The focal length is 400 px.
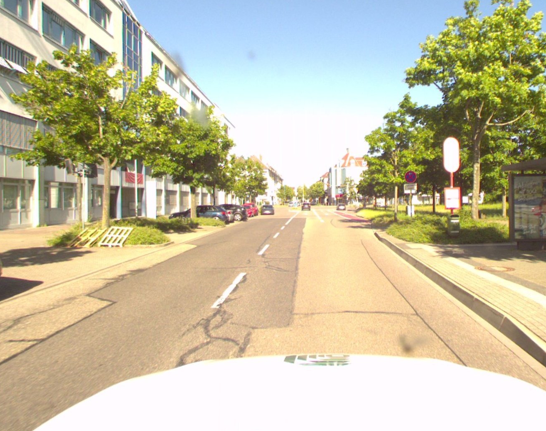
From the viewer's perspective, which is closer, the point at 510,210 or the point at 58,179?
the point at 510,210

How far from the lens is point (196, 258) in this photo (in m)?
11.4

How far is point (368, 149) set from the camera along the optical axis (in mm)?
25697

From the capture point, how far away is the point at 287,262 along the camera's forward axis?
33.8 ft

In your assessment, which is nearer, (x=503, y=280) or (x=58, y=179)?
(x=503, y=280)

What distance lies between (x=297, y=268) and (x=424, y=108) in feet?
36.9

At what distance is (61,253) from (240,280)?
7797mm

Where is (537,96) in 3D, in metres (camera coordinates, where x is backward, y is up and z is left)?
(-13.00, 4.08, -9.21)

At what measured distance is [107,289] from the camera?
773 cm

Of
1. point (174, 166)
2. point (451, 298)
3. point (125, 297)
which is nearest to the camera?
point (451, 298)

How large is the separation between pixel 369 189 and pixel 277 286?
200ft

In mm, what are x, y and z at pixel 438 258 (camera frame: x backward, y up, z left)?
(-9443, -1041, -4055)

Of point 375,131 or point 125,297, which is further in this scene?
point 375,131

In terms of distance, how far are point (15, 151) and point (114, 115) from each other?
38.9ft

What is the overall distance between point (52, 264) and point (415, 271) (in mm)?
8928

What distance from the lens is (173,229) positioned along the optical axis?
23039 millimetres

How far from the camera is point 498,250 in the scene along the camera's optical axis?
1069 centimetres

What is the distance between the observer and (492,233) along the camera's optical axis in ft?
41.5

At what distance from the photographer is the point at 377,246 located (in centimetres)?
1396

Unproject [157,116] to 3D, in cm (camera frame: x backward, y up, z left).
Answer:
(-1722, 409, 469)

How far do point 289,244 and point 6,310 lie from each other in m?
9.29

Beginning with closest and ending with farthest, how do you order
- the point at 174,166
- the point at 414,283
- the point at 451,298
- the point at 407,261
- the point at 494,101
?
the point at 451,298 → the point at 414,283 → the point at 407,261 → the point at 494,101 → the point at 174,166

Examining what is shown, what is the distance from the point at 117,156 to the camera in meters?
16.7
